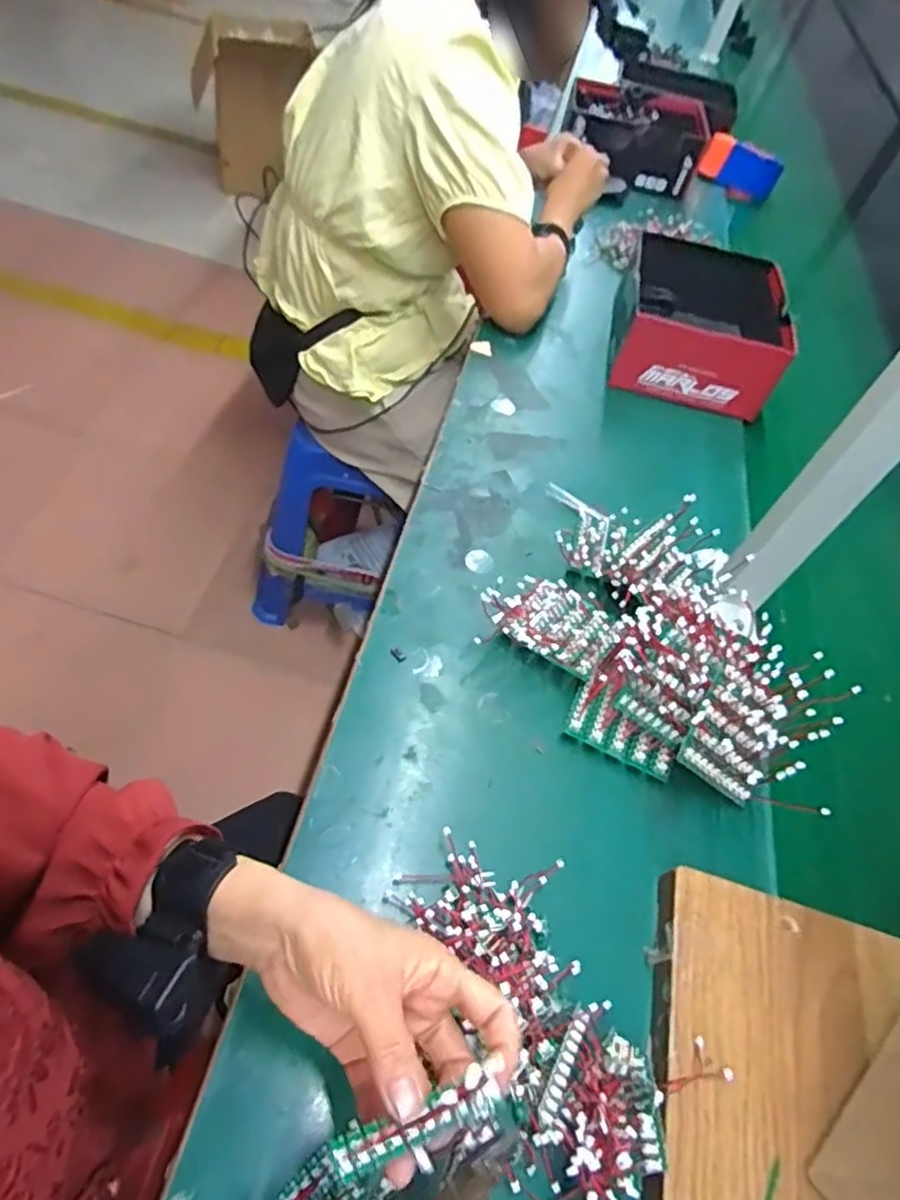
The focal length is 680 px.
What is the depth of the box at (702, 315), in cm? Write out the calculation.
Endpoints: (614, 304), (796, 351)
Actual size ≈ 24.3 cm
Apparent size = sqrt((796 - 614)^2 + (351 - 304)^2) = 188 px
Depth = focal length * actual size / apparent size = 680 * 24.3 / 188 = 87.9 cm
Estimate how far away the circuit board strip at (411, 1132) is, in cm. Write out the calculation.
Endpoints: (343, 1171), (503, 1094)
Actual size ≈ 7.4 cm
Apparent size = sqrt((503 - 343)^2 + (1171 - 1094)^2) = 178 px
Depth = focal length * actual size / apparent size = 680 * 7.4 / 178 = 28.3 cm
